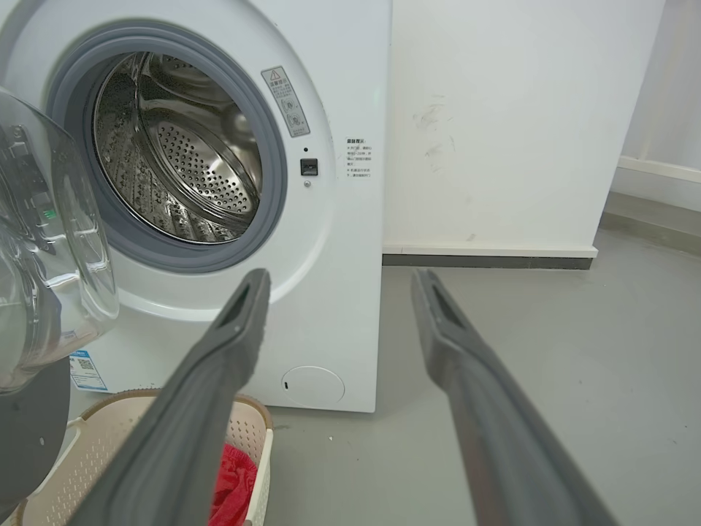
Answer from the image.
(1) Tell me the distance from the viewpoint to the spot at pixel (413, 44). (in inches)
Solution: 34.9 inches
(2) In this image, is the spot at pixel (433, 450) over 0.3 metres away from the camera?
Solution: yes
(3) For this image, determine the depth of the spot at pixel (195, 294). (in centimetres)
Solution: 58.0 centimetres
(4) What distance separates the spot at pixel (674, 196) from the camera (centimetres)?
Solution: 143.9 centimetres
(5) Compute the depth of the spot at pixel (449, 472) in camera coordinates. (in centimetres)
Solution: 61.3 centimetres
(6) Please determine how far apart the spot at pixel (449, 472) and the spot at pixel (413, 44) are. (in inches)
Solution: 36.6 inches
